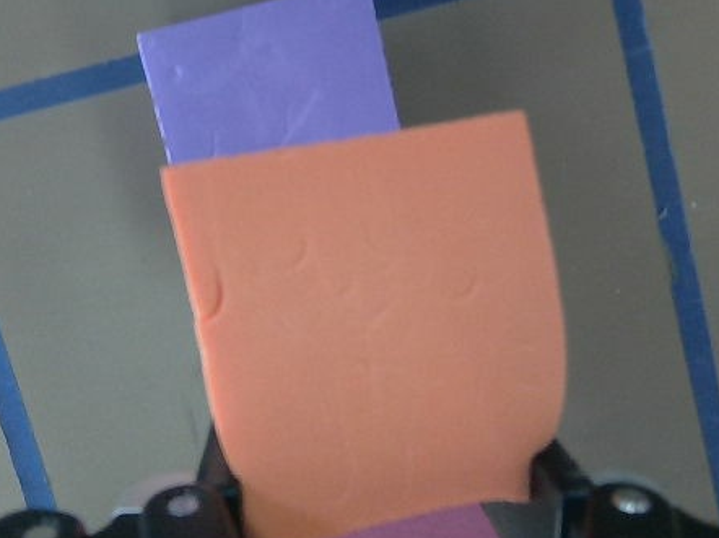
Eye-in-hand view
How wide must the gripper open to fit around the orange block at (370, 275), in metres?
about 0.059 metres
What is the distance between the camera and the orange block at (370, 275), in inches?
about 4.9 inches
